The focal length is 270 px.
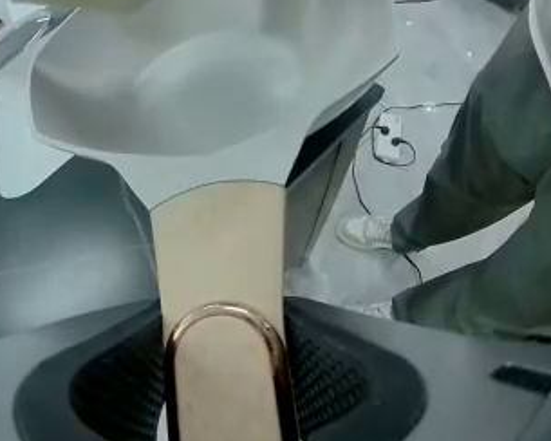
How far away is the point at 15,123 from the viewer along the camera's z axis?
269 millimetres

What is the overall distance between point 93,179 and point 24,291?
13.1 centimetres

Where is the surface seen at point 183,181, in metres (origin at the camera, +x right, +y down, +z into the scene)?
(-0.039, -0.016, 0.110)

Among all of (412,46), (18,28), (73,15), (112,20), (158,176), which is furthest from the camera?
(412,46)

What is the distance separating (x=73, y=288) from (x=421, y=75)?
5.470 feet

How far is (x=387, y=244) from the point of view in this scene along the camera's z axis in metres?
0.970

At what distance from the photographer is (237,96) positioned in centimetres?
24.9

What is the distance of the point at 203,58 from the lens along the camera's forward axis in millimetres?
268

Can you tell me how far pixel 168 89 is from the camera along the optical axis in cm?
25.4

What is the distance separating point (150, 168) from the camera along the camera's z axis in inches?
4.46

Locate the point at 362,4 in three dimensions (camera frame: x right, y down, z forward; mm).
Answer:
(82, -174, 185)

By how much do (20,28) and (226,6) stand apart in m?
0.592

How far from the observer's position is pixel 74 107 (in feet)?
0.612

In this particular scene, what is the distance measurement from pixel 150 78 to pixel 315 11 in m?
0.195

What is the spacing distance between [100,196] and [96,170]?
33 mm

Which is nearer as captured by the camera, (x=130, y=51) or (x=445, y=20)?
(x=130, y=51)

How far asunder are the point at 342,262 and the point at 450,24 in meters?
1.799

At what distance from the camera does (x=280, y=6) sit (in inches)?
9.68

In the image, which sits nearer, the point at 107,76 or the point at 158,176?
the point at 158,176

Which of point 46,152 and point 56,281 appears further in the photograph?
point 46,152

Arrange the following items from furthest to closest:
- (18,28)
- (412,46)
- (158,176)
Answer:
(412,46), (18,28), (158,176)

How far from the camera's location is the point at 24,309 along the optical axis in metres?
0.185

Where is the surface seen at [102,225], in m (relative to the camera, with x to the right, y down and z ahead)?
(-0.156, 0.009, 0.218)
